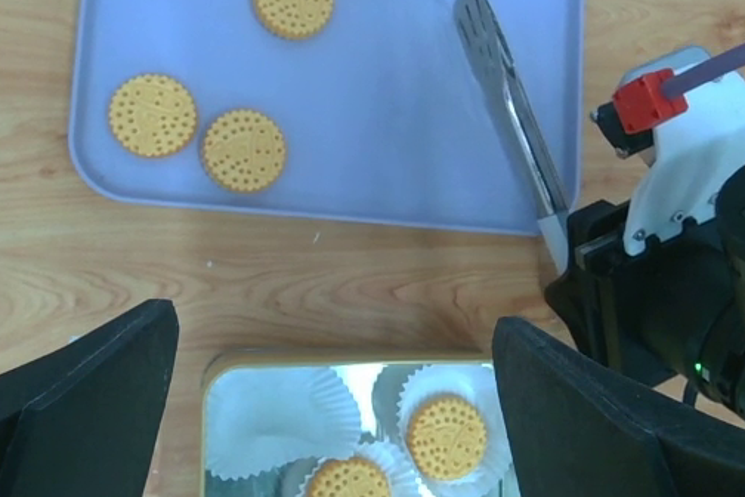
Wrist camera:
Q1. moving the gripper 500mm forward: do the fingertips end up short of the lilac tray at x=368, y=90?
A: Yes B: No
A1. B

Q2. Are the robot's fingers to the right of the lilac tray at x=368, y=90?
A: Yes B: No
A2. B

